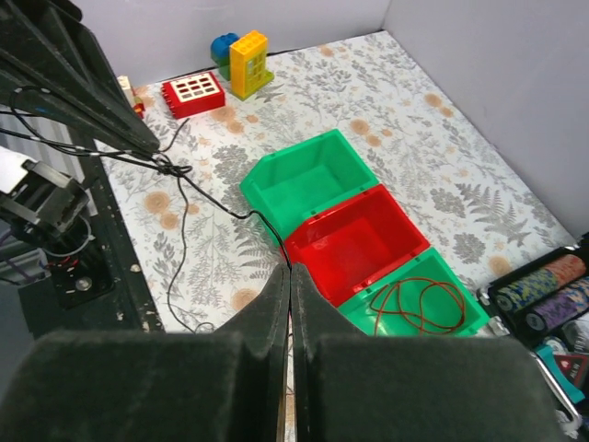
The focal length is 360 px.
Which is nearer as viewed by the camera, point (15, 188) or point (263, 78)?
point (15, 188)

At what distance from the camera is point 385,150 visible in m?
0.692

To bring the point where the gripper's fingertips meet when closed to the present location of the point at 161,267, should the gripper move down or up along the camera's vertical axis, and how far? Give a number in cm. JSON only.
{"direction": "down", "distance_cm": 4.2}

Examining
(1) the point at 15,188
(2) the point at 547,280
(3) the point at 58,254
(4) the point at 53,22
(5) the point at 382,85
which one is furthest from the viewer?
(5) the point at 382,85

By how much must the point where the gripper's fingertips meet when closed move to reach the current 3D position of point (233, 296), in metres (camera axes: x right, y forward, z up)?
(-0.087, 0.369, -0.082)

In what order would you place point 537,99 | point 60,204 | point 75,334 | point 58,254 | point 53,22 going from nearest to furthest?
point 75,334 → point 53,22 → point 60,204 → point 58,254 → point 537,99

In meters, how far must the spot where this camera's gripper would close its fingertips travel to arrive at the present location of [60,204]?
0.378

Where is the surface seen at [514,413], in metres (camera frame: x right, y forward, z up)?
(0.018, 0.029, -0.015)

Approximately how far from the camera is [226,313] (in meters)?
0.505

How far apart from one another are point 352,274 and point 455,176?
0.304 metres

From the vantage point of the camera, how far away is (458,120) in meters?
0.764

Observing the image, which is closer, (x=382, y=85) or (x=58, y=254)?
(x=58, y=254)

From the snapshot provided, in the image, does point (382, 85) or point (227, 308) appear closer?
point (227, 308)

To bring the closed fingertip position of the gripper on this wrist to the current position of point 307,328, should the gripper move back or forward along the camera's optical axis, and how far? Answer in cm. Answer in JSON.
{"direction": "back", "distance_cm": 6.9}

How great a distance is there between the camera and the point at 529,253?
62.7 cm

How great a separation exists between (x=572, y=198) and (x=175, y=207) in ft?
2.263

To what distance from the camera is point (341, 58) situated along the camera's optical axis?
805 mm

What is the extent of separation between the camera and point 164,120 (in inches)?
25.59

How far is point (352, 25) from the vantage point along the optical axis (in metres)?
0.859

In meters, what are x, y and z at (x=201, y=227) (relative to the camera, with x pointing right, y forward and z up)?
(-0.145, 0.561, -0.004)

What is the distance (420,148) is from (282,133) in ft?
0.887

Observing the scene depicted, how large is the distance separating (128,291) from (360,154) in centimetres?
45.7

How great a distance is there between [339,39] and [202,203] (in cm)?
57.8

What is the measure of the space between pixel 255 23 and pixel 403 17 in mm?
341

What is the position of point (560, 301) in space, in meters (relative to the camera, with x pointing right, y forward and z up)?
(0.401, 0.539, -0.115)

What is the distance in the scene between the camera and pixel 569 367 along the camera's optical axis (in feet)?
1.696

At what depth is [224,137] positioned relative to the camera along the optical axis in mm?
651
